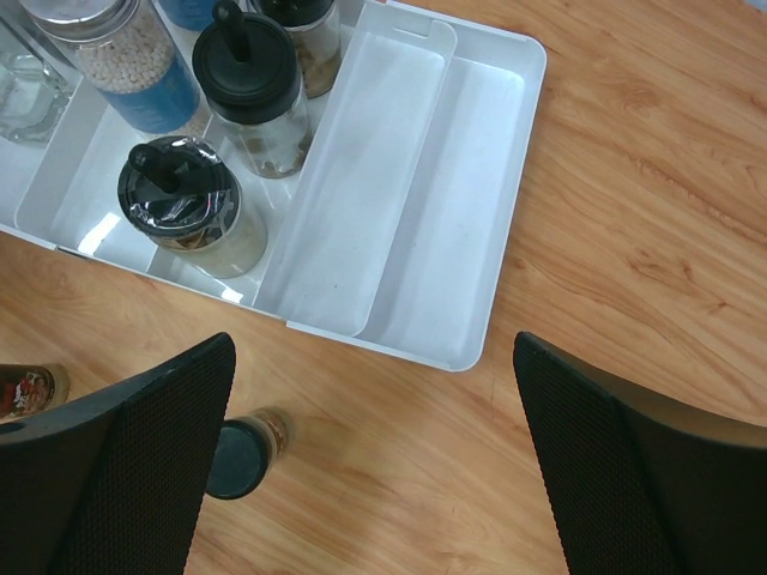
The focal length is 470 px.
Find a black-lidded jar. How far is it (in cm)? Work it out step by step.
Location: (243, 59)
Edges: (211, 108), (298, 67)
Size in pixels = √((298 − 211)² + (108 − 67)²) = 96 px
Real size ≈ 5.9 cm
Depth = focal length × real size / size in pixels = 470 × 5.9 / 96 = 28.9 cm
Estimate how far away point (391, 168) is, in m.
0.38
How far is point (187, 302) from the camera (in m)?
0.36
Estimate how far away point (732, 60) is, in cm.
41.7
